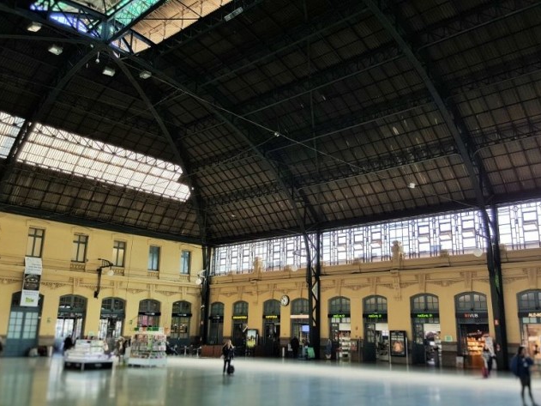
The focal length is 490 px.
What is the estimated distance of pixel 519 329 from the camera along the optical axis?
28597 mm

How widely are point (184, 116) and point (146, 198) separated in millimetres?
10218

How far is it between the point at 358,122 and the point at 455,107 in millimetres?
5533

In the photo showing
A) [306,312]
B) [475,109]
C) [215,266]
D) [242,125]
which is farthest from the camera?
[215,266]

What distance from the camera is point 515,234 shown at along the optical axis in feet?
98.7

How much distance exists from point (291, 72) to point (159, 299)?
2569 centimetres

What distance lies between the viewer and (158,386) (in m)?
17.4

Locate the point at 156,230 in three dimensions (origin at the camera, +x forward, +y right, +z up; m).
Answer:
(45.09, -10.35, -2.50)

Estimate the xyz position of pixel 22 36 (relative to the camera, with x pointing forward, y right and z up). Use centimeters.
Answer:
(2250, -1106, 745)

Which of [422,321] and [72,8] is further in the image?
[422,321]

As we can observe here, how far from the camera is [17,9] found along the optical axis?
21708 mm

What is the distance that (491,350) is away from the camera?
28.0 m

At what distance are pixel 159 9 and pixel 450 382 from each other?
22.0 metres

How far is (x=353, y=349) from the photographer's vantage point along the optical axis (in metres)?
35.8

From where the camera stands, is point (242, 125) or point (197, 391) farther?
point (242, 125)

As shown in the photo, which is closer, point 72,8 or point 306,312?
point 72,8

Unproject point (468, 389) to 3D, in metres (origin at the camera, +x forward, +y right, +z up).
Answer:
(17.81, 7.42, -6.97)

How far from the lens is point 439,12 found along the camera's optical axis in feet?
71.6

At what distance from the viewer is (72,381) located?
739 inches

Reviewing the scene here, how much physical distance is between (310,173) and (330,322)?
11.8m

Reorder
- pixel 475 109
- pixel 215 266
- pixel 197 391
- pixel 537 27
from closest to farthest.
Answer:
1. pixel 197 391
2. pixel 537 27
3. pixel 475 109
4. pixel 215 266

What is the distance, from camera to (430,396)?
50.5 feet

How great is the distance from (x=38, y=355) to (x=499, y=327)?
3113cm
